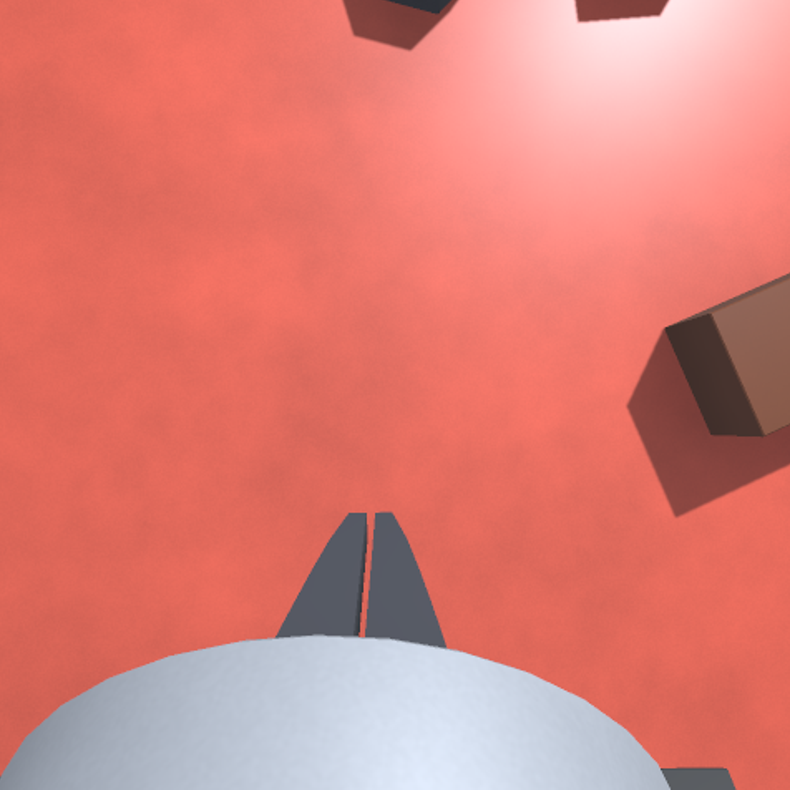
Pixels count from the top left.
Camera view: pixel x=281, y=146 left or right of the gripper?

left

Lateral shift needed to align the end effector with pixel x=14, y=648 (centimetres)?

13.4 cm left

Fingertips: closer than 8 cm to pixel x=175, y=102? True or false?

false

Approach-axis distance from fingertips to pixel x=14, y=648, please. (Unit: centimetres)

about 5.8 cm

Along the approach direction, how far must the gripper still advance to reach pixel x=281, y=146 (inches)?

about 6.3 in

